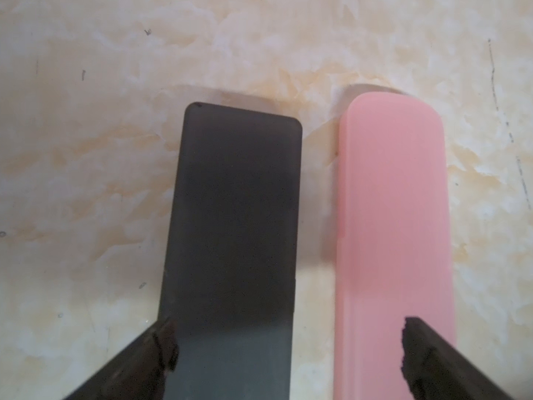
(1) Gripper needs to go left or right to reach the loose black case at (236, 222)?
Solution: Left.
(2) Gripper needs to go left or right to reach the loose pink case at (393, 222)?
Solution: Right.
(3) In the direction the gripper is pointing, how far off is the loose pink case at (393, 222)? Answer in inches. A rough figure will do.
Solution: 3 inches.
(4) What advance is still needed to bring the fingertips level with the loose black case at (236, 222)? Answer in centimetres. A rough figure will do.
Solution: 5 centimetres.
